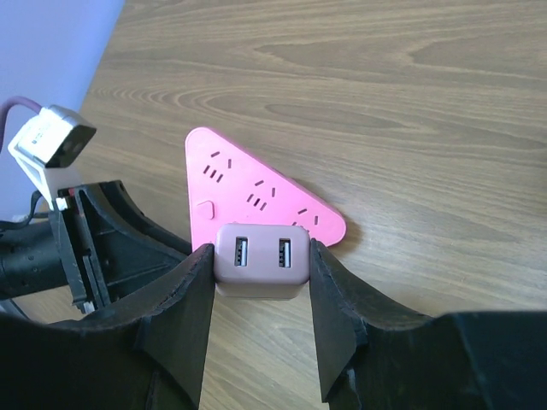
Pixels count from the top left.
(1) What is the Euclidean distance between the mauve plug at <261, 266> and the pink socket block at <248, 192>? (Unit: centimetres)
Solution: Around 13.2 centimetres.
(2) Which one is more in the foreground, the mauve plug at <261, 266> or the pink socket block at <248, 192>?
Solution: The mauve plug.
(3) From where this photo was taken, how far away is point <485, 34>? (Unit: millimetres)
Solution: Around 283 millimetres.
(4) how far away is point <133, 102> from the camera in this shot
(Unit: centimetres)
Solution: Around 51.6 centimetres.
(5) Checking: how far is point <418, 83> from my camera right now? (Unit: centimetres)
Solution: Around 30.2 centimetres.
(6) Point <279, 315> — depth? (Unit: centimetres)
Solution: Around 31.3 centimetres.
